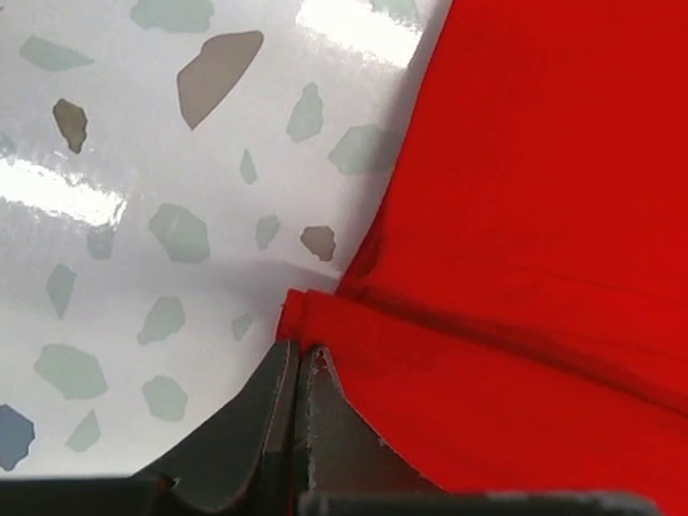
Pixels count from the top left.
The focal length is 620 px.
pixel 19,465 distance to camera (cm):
17.7
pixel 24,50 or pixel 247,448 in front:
pixel 247,448
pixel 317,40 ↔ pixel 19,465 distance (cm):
14.5
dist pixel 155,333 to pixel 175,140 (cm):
5.3
